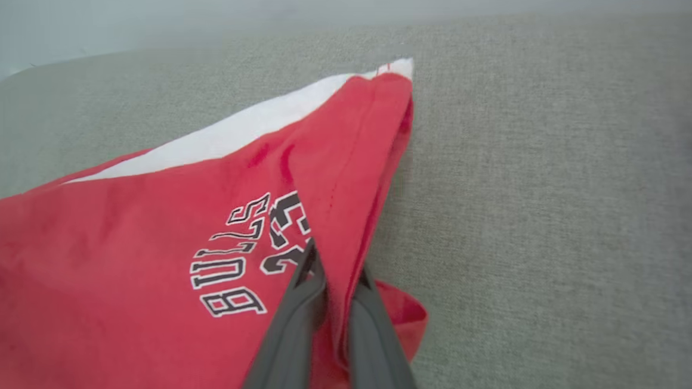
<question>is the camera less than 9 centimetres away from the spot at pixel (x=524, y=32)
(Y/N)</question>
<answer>N.</answer>
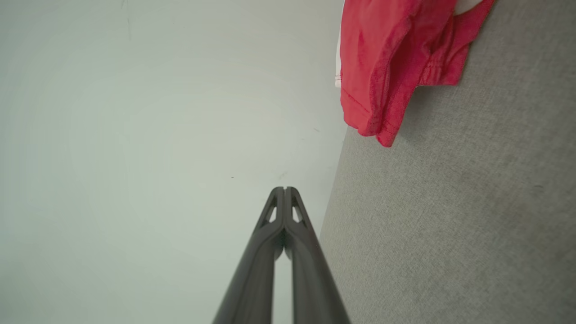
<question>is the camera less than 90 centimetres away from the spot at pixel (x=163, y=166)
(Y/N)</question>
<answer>Y.</answer>
